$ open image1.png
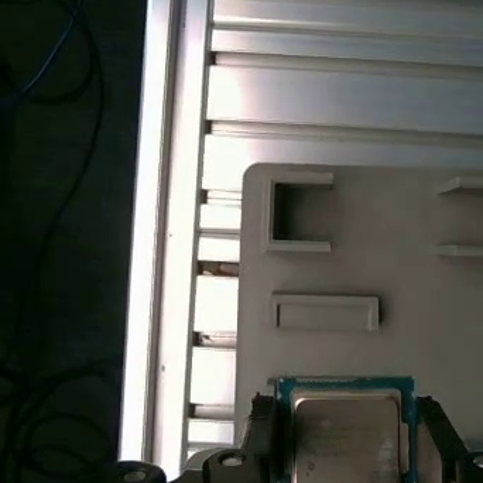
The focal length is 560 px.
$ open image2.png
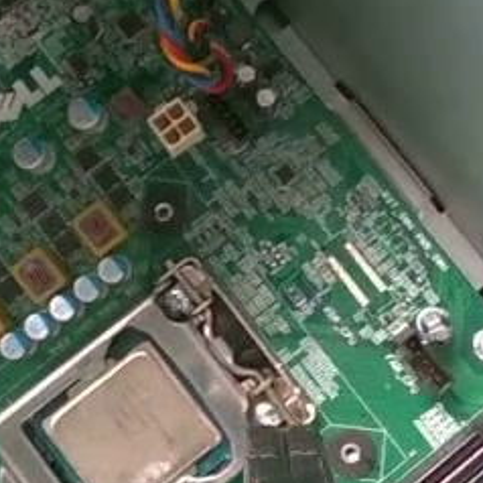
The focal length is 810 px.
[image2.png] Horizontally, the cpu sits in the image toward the left.
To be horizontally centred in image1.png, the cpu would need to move left.
